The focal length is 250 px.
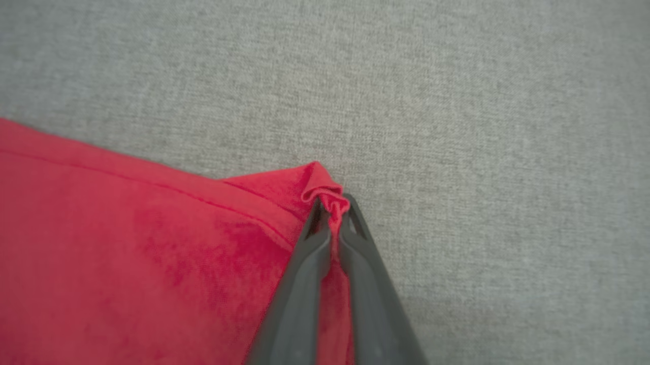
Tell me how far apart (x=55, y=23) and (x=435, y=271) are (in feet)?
0.610

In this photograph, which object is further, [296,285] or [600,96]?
[600,96]

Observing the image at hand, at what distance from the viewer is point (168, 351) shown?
3.13 inches

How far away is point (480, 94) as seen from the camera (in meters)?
0.112

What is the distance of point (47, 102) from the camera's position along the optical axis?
9.0 cm

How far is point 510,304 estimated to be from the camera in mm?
97

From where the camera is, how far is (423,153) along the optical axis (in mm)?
103

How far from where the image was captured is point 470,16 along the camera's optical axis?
12.1cm

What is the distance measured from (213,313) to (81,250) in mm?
49

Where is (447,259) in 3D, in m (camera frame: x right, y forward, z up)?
(0.047, 0.097, -0.031)

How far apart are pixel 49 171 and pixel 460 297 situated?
0.158 metres

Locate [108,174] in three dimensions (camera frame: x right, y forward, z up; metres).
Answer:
(-0.076, 0.086, 0.002)

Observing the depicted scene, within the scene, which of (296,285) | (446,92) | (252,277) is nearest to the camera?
(296,285)

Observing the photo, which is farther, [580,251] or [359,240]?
[580,251]

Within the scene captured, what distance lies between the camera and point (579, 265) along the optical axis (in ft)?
0.340

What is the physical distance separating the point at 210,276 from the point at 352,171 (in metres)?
0.063

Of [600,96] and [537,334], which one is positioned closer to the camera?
[537,334]

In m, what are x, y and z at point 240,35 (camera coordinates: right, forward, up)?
(-0.035, 0.104, 0.062)

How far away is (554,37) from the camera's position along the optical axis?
0.413 feet

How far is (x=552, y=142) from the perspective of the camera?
11.2 centimetres

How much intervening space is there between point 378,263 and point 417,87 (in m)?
0.079

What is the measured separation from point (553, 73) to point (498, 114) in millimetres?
44

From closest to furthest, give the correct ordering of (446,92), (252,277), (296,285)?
1. (296,285)
2. (252,277)
3. (446,92)
